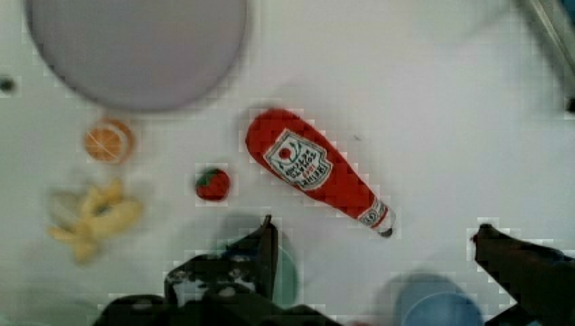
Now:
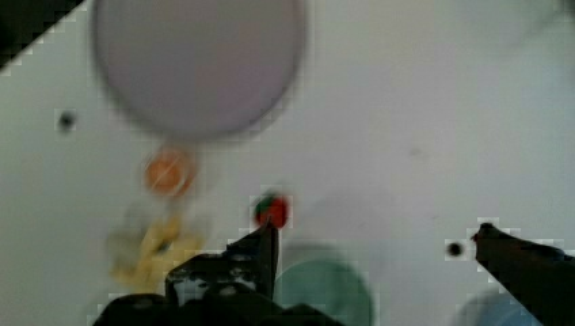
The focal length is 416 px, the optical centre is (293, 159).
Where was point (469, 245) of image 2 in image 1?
hidden
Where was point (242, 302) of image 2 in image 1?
on the gripper
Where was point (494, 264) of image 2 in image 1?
on the gripper
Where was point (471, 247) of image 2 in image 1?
hidden
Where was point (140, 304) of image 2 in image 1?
on the gripper
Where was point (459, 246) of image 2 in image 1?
hidden
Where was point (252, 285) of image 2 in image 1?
on the gripper
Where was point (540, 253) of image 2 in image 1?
on the gripper
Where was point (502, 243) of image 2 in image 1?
on the gripper
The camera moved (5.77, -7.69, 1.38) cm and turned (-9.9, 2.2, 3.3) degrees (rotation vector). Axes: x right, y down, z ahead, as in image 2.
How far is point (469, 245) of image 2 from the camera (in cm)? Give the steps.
In image 1: hidden, so can't triangulate
Estimated depth ≈ 50.0 cm
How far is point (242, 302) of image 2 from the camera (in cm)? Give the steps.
In image 1: it moves with the camera, so can't triangulate
Estimated depth ≈ 9.7 cm
